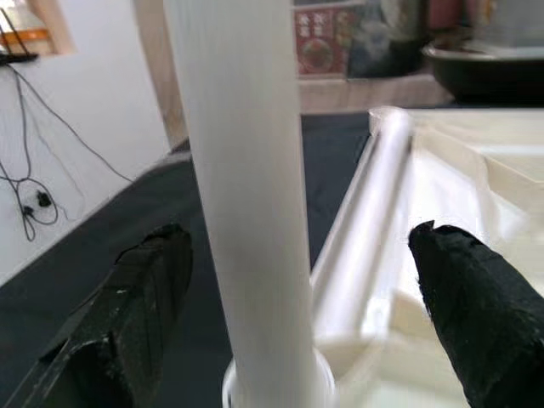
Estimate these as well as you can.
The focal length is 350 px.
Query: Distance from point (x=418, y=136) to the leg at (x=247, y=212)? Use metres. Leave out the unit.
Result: 0.357
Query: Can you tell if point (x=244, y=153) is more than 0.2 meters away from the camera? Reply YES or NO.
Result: NO.
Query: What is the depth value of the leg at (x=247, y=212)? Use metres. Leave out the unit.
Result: 0.094
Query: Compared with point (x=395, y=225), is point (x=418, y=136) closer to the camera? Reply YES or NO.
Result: NO.
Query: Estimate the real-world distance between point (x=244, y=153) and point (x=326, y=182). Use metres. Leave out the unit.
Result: 0.294
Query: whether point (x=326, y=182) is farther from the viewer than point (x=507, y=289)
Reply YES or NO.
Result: YES.
